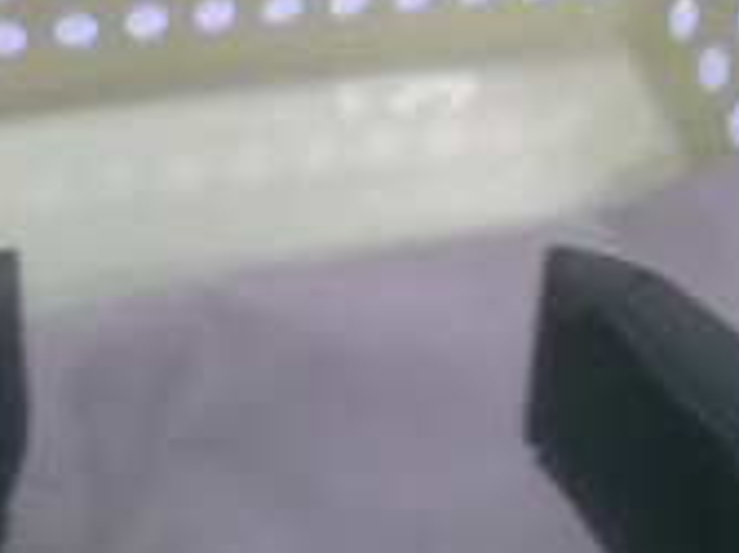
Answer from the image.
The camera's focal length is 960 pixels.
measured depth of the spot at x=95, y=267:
192 mm
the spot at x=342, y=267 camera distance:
186 mm
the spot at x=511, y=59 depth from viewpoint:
239 mm
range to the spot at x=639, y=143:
236 mm
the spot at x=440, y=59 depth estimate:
234 mm
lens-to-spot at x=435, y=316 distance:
185 mm
